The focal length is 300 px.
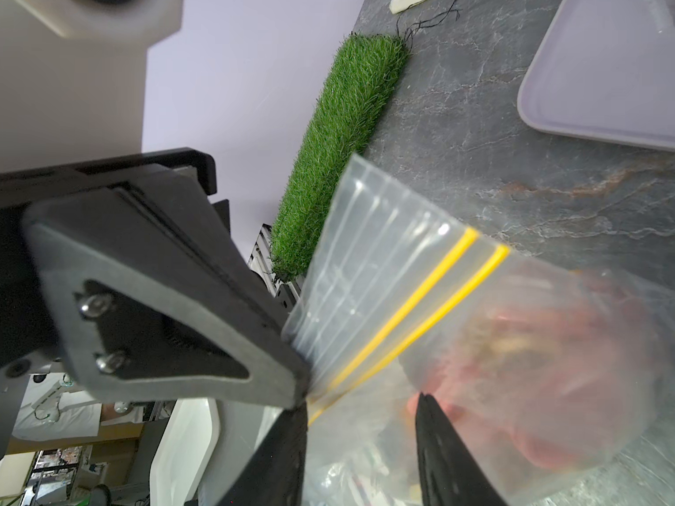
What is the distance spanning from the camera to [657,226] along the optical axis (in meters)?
0.155

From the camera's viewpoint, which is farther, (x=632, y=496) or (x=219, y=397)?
(x=632, y=496)

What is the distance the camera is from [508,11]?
10.40 inches

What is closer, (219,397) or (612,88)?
(219,397)

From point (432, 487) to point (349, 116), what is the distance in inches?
15.51

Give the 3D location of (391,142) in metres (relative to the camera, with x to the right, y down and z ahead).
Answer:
(0.070, -0.132, 0.372)

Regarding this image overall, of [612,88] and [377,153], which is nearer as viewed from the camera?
[612,88]

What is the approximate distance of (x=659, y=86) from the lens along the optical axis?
0.161 metres

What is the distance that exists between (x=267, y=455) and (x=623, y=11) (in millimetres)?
307

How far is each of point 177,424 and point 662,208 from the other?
3.268ft

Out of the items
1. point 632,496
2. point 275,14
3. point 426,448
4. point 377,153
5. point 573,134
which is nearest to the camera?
point 426,448

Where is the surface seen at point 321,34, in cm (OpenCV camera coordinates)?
(-2.8, -39.2, 56.2)

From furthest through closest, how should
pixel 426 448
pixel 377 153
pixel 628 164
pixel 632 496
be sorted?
1. pixel 377 153
2. pixel 628 164
3. pixel 632 496
4. pixel 426 448

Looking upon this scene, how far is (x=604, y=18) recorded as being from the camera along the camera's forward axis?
0.626 feet

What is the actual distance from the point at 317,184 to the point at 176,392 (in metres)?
0.352

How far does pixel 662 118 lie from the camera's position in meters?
0.157

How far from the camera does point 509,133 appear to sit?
0.241m

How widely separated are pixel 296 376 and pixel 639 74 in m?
0.257

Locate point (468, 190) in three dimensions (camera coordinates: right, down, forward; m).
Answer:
(0.121, -0.053, 0.263)

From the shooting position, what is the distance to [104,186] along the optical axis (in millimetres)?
94

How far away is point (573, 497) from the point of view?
0.164m

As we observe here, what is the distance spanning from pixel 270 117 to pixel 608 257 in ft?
1.898

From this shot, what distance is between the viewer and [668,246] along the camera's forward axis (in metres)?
0.150
